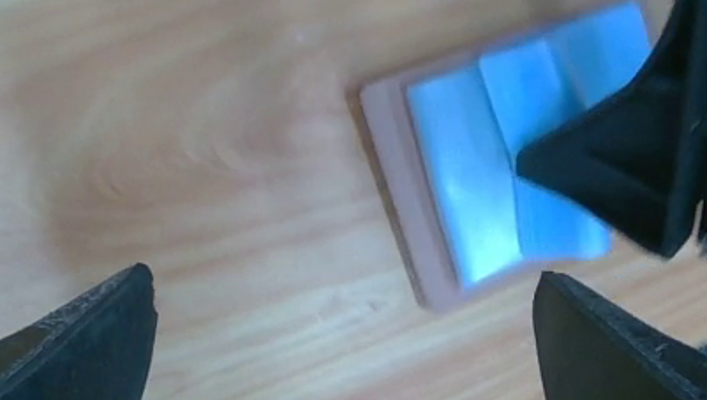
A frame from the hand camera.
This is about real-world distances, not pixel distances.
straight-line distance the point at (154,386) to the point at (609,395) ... 22.8 centimeters.
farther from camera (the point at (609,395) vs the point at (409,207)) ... The point at (409,207).
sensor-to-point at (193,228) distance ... 30.2 centimeters.
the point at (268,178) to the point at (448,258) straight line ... 8.7 centimeters.
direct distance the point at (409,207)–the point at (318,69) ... 7.1 centimeters.
